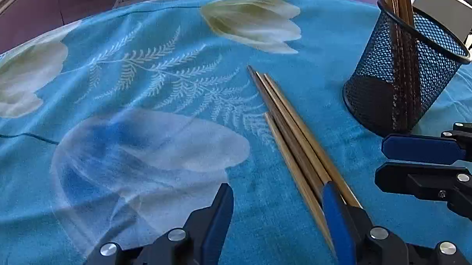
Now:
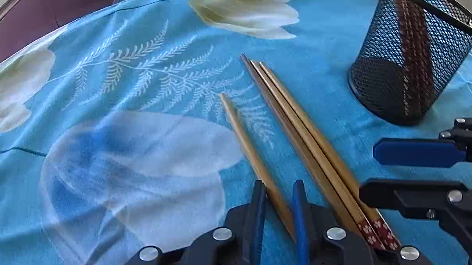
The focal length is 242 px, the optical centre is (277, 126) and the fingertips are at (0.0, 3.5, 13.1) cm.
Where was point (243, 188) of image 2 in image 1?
[246, 184]
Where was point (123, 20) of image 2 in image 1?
[137, 22]
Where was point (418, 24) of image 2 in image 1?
[409, 49]
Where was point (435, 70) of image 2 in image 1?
[423, 90]
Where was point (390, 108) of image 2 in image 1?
[380, 122]
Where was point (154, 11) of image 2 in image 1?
[166, 17]
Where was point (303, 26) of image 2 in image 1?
[305, 42]
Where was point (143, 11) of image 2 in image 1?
[157, 16]
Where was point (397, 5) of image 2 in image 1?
[391, 32]
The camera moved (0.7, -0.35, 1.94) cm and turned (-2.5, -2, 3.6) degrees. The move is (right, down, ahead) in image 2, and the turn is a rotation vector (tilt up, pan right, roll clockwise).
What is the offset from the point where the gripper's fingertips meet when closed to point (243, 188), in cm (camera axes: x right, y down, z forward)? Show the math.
Match in image 1: (246, 184)
Lens distortion: small
Without the rotation = (246, 184) rotated by (2.5, 2, -3.6) degrees = (258, 174)
Disparity in x = 258 − 243 = 15 px
Pixels from centre = 258 − 277 = -19 px
Depth = (focal length × move right − pixels from centre × move ahead) ÷ disparity = (242 × 0.7 − (-19) × 1.94) ÷ 15 = (169.4 − (-36.86)) ÷ 15 = 206.26 ÷ 15 = 13.8 cm
Right of the camera = (x − centre x) × depth ÷ focal length = (243 − 277) × 13.8 ÷ 242 = -1.9 cm
Down from the camera = (y − centre y) × depth ÷ focal length = (188 − 126) × 13.8 ÷ 242 = 3.5 cm
From the fingertips = (right, down, depth) − fingertips = (-1.9, 3.5, 13.8) − (0.0, 3.5, 13.1) = (-1.9, 0.0, 0.7) cm
Between the fingers? maybe
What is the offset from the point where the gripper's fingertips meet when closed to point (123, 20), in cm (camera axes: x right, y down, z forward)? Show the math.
Match in image 1: (137, 22)
Lens distortion: too large to triangulate
Depth by eye ≈ 19.6 cm
Right of the camera ≈ -16.0 cm
Down from the camera ≈ -11.1 cm
From the fingertips = (right, down, depth) − fingertips = (-16.0, -11.1, 19.6) − (0.0, 3.5, 13.1) = (-16.0, -14.6, 6.5) cm
Between the fingers? no
